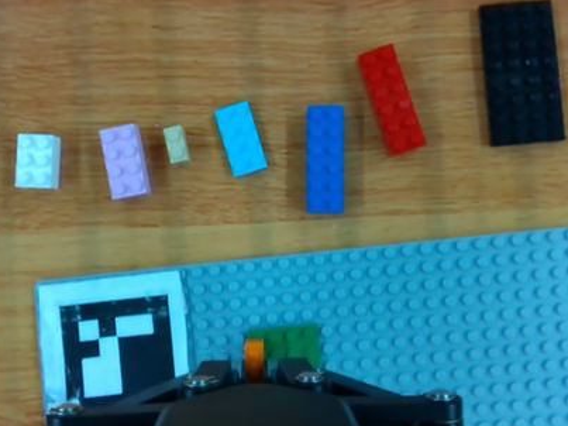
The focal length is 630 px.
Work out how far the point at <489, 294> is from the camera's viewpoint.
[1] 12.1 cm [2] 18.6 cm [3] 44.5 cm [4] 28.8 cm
[4] 28.8 cm
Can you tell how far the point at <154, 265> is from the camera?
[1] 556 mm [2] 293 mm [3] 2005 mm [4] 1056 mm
[2] 293 mm
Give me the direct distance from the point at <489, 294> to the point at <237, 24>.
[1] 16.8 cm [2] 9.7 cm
[1] 16.8 cm
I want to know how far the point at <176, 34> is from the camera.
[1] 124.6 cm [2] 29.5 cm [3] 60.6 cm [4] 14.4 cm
[2] 29.5 cm
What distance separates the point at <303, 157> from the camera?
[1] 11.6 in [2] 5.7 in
[1] 11.6 in
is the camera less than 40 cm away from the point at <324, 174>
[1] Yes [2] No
[1] Yes
